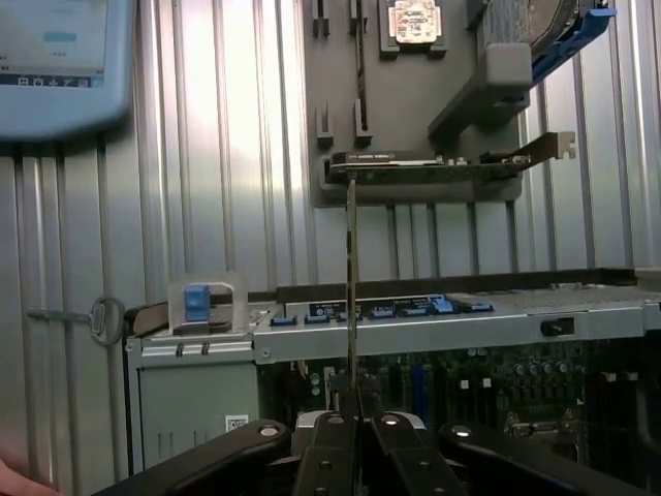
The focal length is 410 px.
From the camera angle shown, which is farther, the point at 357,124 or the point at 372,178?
the point at 357,124

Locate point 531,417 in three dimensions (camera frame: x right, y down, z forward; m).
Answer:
(0.189, 0.154, 0.376)

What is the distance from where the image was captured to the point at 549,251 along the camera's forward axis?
402 mm

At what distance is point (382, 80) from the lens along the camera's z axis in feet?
1.290

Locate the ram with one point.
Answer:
[351, 278]

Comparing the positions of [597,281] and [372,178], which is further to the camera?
[597,281]

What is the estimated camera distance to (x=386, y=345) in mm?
226

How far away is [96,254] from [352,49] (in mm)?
317

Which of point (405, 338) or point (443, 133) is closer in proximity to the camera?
point (405, 338)

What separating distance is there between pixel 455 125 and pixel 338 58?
13.4cm

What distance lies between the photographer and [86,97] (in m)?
0.354

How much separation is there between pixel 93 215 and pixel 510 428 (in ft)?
1.457

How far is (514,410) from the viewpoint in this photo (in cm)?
37.7

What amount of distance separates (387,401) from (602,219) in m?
0.280

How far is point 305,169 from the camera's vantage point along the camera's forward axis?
396 mm

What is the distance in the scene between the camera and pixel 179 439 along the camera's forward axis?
8.90 inches

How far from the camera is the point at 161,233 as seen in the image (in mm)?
390

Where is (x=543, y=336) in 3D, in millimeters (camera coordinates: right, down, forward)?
(122, 47, 230)
